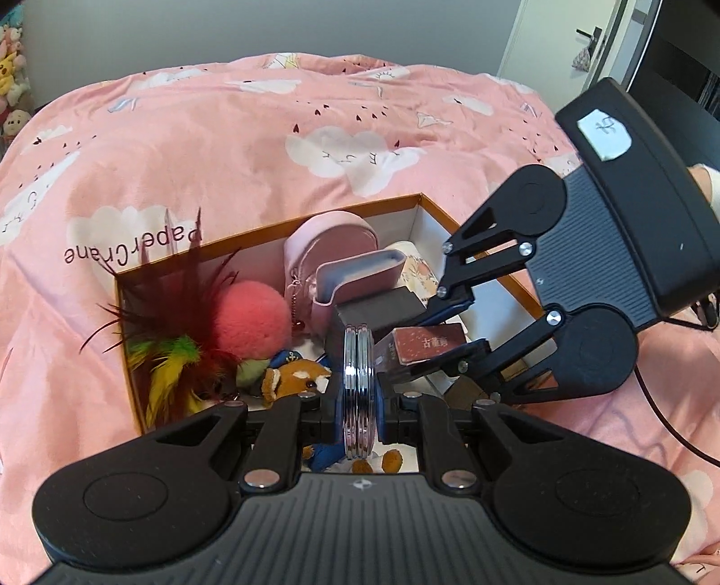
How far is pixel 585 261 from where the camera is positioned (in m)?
0.139

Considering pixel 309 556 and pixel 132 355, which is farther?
pixel 132 355

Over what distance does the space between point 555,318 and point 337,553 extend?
0.507ft

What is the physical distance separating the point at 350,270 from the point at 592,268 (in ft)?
0.547

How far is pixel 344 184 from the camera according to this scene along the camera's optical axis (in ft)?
1.253

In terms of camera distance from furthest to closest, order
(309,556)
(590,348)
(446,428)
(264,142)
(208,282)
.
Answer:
(264,142) > (208,282) > (590,348) > (446,428) > (309,556)

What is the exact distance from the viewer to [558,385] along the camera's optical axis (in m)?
0.153

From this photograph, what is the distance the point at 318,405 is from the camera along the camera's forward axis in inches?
4.06

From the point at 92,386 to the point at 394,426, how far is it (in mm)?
247

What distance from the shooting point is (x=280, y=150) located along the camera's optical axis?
0.353 meters

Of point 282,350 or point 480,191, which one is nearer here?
point 282,350

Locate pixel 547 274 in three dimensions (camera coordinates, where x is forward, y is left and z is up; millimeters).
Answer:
(156, -95, 15)

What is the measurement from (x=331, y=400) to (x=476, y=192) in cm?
40.4

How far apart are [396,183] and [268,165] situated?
6.73 inches

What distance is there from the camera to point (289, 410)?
91mm

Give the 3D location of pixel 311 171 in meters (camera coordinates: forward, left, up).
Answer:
(0.363, 0.063, 0.150)

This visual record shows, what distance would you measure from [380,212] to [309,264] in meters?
0.089

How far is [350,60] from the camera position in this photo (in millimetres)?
745

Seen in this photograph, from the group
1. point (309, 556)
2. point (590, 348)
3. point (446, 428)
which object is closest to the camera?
point (309, 556)

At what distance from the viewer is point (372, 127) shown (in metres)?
0.469

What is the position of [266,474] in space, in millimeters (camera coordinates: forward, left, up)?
(59, 20, -35)

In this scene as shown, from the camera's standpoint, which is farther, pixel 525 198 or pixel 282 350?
pixel 282 350

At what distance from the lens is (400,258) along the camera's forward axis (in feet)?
0.865
